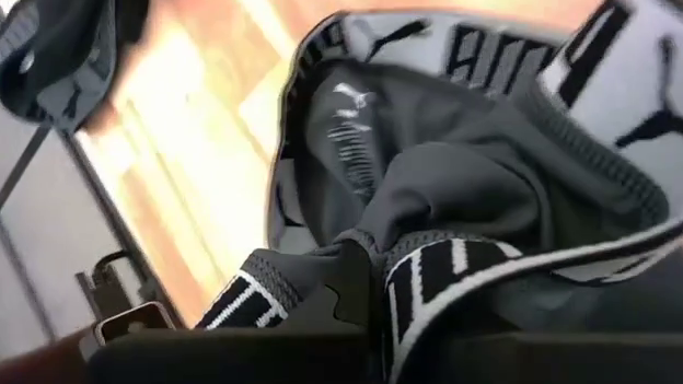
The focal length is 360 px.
Query: What depth would a depth sensor at the camera report for point column 55, row 330 in centimeters? Answer in JSON.
Result: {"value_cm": 179.2}
Query: Point column 591, row 236 further away than point column 393, row 120? Answer in JSON.
Result: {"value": false}
Query: Straight-line distance, point column 55, row 330 to point column 499, row 176 in centimeters? Answer in JSON.
Result: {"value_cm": 236.1}
Query: Find the distance between point column 135, row 147 and the camera. Answer in centimeters. Answer in JSON.
Result: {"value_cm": 26.4}
Query: need distance point column 406, row 95 to point column 135, row 147
Answer in centimeters. Answer in JSON.
Result: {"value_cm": 20.9}
Query: Would point column 499, row 176 be farther from the viewpoint than point column 281, row 153? Answer in JSON.
Result: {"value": false}
